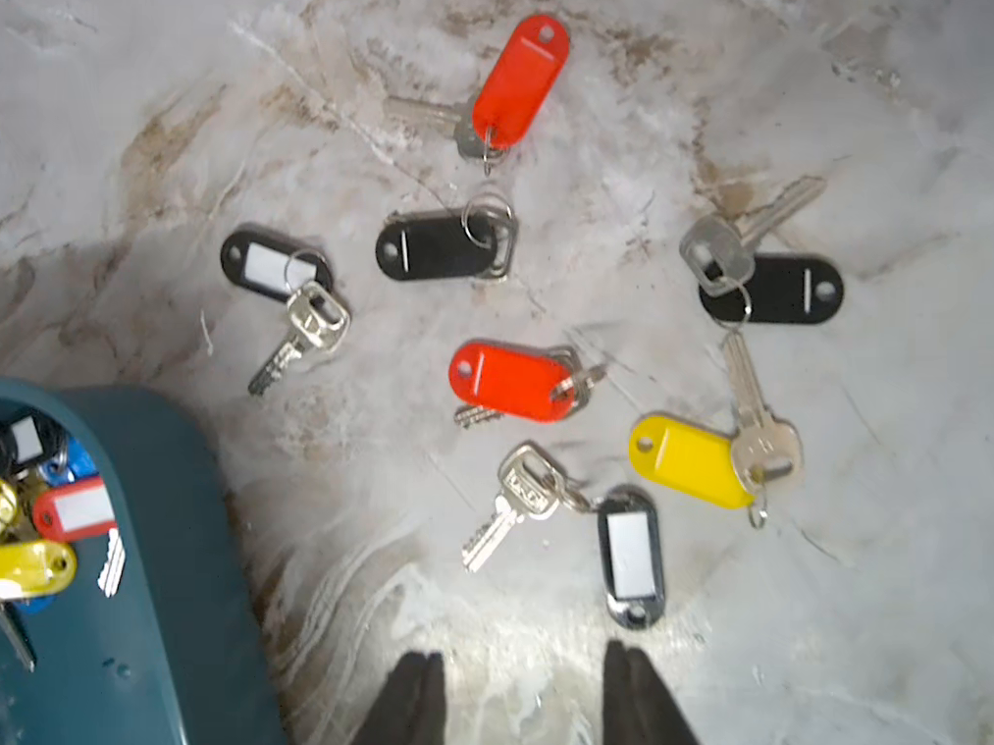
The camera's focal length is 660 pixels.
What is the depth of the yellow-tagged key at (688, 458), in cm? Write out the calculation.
Actual size ≈ 4.0 cm
Opposite edges: (630, 437), (736, 476)
Size in the image = sqrt((736 - 630)^2 + (476 - 437)^2) = 113 px
Depth = focal length * actual size / size in the image = 660 * 4.0 / 113 = 23.4 cm
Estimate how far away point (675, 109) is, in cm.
23.9
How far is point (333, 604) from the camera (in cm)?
27.0
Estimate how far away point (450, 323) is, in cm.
25.7
